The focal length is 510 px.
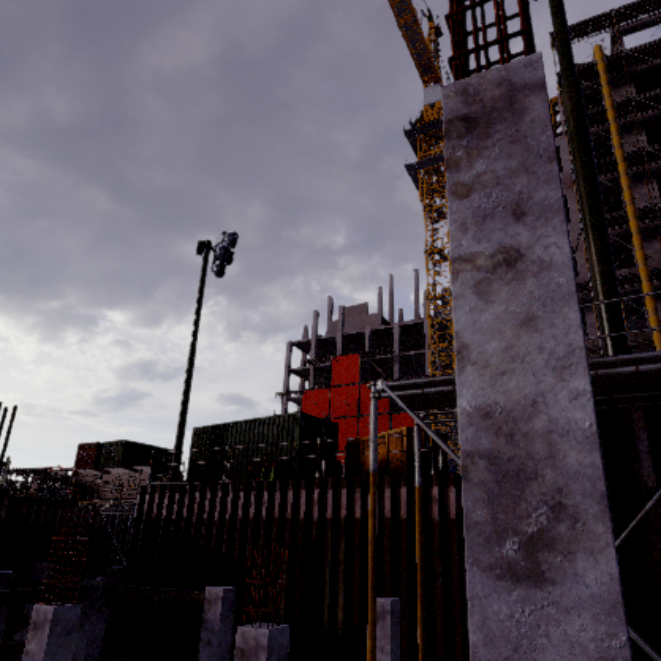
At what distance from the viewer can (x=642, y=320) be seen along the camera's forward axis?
32.6m

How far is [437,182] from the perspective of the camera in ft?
188

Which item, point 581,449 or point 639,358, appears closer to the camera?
point 581,449

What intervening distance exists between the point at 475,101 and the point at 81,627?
1870 centimetres

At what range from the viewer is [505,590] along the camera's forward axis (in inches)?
80.2

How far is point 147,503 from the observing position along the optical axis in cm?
1960

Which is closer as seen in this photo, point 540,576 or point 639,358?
point 540,576

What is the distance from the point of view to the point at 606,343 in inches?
275

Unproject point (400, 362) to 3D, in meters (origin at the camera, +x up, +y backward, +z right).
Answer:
(-4.23, -64.39, 9.22)

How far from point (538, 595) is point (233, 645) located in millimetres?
16991

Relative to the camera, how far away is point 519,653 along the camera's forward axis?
1.93 m

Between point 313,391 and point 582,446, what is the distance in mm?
61735

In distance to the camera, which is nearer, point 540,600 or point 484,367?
point 540,600

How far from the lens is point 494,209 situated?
272cm

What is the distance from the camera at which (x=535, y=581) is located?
2.00 meters

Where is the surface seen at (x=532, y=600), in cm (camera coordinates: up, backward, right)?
(-110, -198, 83)

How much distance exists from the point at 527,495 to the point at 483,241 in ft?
4.32

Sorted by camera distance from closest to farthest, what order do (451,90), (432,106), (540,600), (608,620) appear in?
1. (608,620)
2. (540,600)
3. (451,90)
4. (432,106)

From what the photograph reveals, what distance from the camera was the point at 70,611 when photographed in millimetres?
10209

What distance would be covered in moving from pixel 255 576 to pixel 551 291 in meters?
7.50

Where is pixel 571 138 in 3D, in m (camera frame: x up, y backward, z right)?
(3.24, -8.45, 4.10)

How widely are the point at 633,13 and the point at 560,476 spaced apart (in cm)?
4263

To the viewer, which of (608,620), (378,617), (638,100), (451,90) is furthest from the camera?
(638,100)
